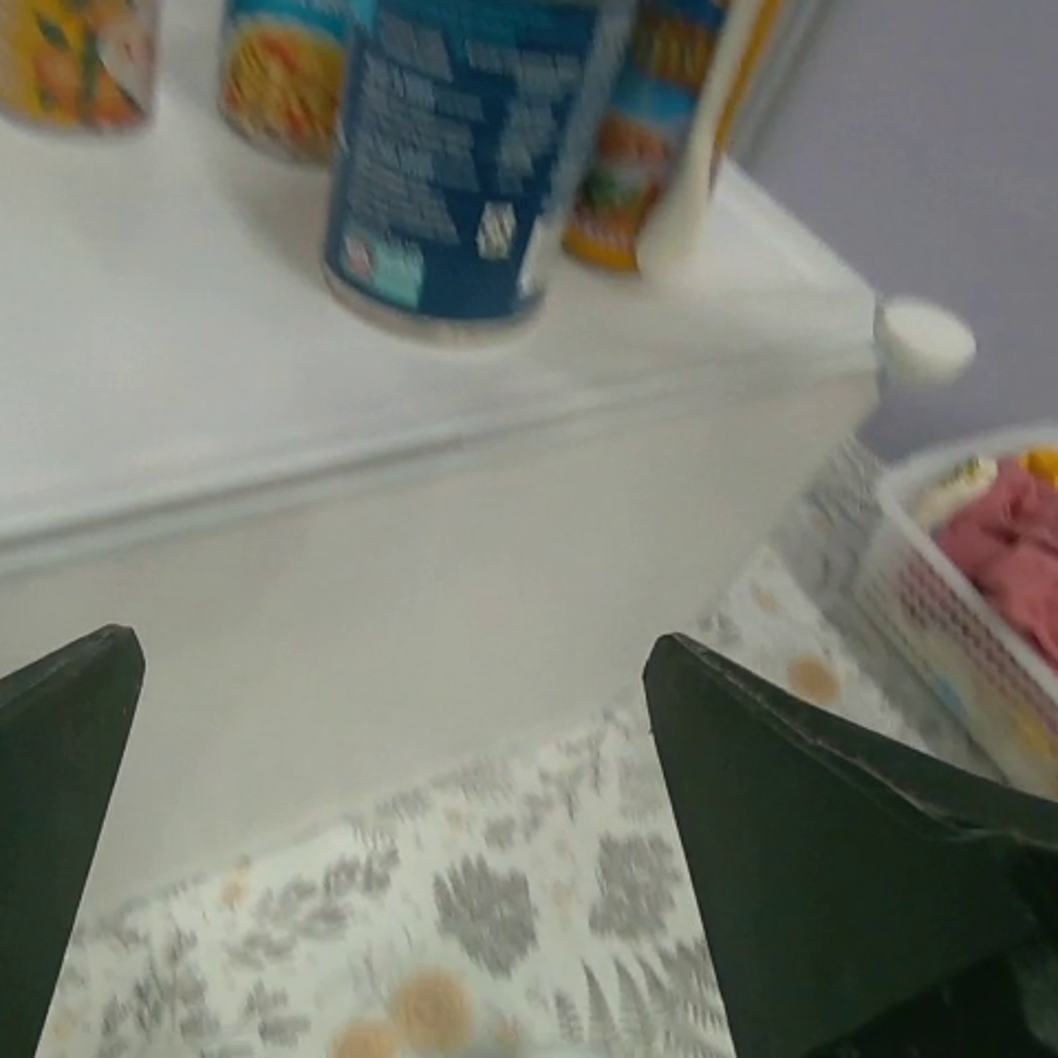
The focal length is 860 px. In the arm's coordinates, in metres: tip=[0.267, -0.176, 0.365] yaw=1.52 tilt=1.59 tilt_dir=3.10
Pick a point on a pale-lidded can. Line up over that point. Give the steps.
Pale-lidded can: at (69, 65)
Spot straight below the gripper: (342, 770)
Gap right in the image ≈ -0.116 m
Gap up in the image ≈ 0.245 m
Image right, in the arm's axes = (cos(yaw), sin(yaw)) = (cos(1.52), sin(1.52)) = (0.051, 0.999)
Image up, in the arm's axes = (-sin(yaw), cos(yaw)) = (-0.999, 0.051)
Move = gap right * image right + gap up * image up = -0.116 * (0.051, 0.999) + 0.245 * (-0.999, 0.051) = (-0.251, -0.103) m
Target = tip + move = (0.267, -0.176) + (-0.251, -0.103) = (0.016, -0.279) m
Distance to move = sqrt((-0.251)^2 + (-0.103)^2) = 0.271 m
Lined up before the move (within 0.02 m)? 0.271 >= 0.02, so no
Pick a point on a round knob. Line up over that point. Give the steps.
Round knob: at (924, 342)
Spot straight below the gripper: (342, 770)
Gap right in the image ≈ 0.211 m
Gap up in the image ≈ 0.183 m
Image right, in the arm's axes = (cos(yaw), sin(yaw)) = (cos(1.52), sin(1.52)) = (0.051, 0.999)
Image up, in the arm's axes = (-sin(yaw), cos(yaw)) = (-0.999, 0.051)
Move = gap right * image right + gap up * image up = 0.211 * (0.051, 0.999) + 0.183 * (-0.999, 0.051) = (-0.172, 0.220) m
Target = tip + move = (0.267, -0.176) + (-0.172, 0.220) = (0.095, 0.044) m
Distance to move = sqrt((-0.172)^2 + 0.220^2) = 0.279 m
Lined up before the move (within 0.02 m)? 0.279 >= 0.02, so no
